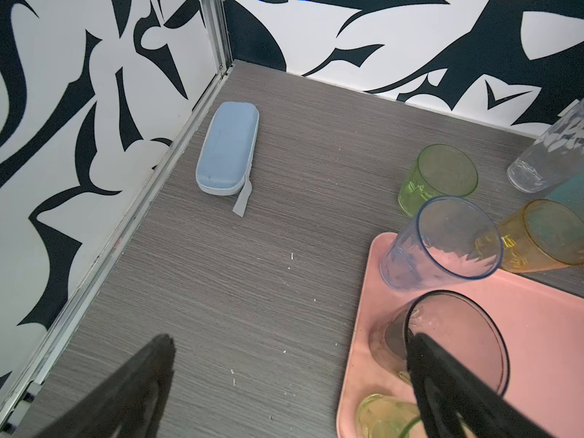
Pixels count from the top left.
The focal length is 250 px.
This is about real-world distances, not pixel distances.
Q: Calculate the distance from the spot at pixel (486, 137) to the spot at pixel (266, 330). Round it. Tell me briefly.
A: They're about 54 centimeters apart.
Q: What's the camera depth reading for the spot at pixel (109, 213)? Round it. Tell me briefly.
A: Approximately 41 centimeters.
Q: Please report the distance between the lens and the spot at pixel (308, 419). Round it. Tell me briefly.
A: Maybe 30 centimeters.
